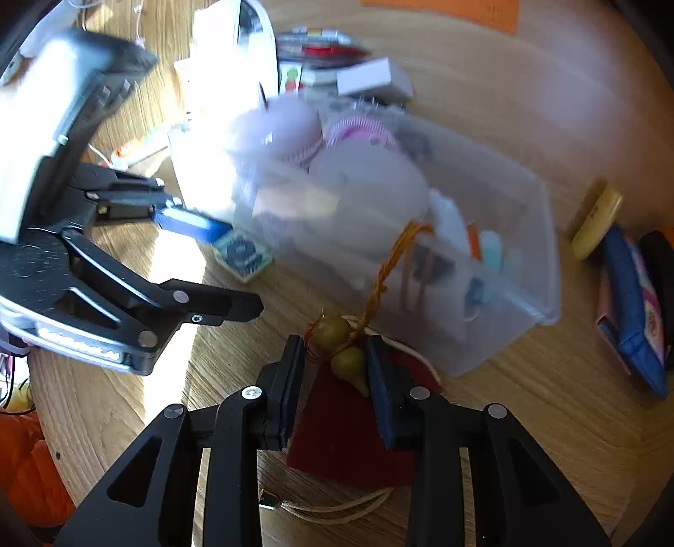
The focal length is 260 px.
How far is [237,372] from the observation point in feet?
0.394

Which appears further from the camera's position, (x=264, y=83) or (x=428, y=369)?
(x=264, y=83)

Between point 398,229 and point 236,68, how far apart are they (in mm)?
349

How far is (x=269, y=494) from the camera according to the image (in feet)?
0.263

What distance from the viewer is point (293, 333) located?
13.8cm

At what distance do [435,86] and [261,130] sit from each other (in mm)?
269

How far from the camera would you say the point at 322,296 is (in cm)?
15.5

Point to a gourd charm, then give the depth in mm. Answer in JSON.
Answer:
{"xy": [341, 343], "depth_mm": 117}

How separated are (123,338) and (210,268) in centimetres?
10.6

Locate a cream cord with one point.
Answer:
(337, 507)

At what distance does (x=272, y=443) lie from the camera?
0.061 meters

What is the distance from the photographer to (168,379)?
11.1cm

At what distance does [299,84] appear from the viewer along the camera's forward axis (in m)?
0.253

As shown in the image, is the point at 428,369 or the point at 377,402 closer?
the point at 377,402

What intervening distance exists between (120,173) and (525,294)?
22.9 cm

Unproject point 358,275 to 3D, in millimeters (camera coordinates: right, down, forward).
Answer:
(10, 1, 124)

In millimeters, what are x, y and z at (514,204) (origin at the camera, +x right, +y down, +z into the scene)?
(150, -59, 179)

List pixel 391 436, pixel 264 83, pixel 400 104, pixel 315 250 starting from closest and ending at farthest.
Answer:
pixel 391 436, pixel 315 250, pixel 264 83, pixel 400 104

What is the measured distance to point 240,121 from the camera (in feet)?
0.409
